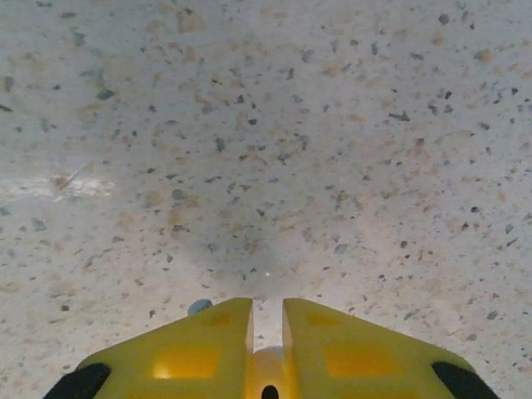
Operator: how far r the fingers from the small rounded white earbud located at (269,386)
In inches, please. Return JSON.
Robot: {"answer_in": 0.5}
